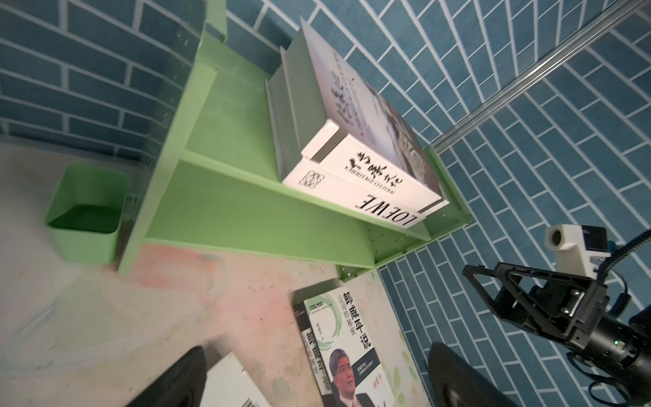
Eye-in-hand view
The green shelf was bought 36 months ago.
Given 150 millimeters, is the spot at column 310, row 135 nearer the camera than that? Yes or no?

no

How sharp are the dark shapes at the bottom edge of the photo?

They are blurry and out of focus.

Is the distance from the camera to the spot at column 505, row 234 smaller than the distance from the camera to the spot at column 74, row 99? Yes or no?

no

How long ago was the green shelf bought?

36 months ago

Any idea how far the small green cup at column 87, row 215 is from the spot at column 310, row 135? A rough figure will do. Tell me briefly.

I'd say 360 millimeters.

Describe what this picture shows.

A tilted view of a green shelf holding thick books against a blue tiled wall, with more books and a green container on the surface below and a robot arm at the right.

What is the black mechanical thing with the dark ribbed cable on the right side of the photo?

A robot arm's gripper

